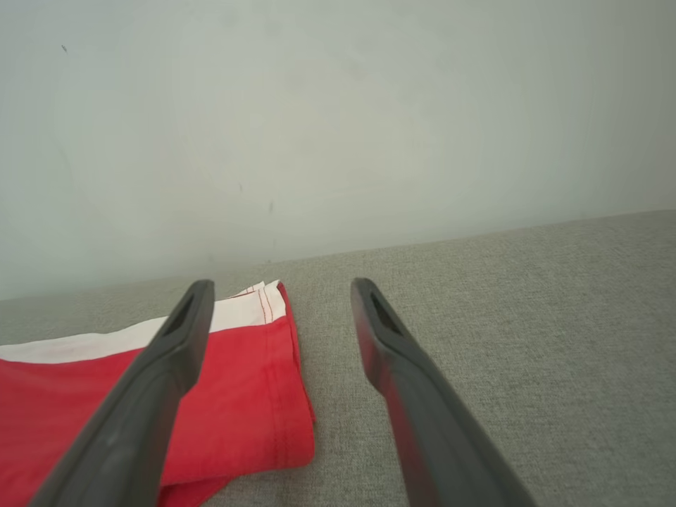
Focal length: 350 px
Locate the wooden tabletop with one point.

I don't see the wooden tabletop anywhere in the frame.

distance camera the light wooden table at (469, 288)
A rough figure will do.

I can't find the light wooden table in this picture.

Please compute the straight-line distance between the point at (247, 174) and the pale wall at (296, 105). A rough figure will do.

105 mm

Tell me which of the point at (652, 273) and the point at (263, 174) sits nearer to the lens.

The point at (652, 273)

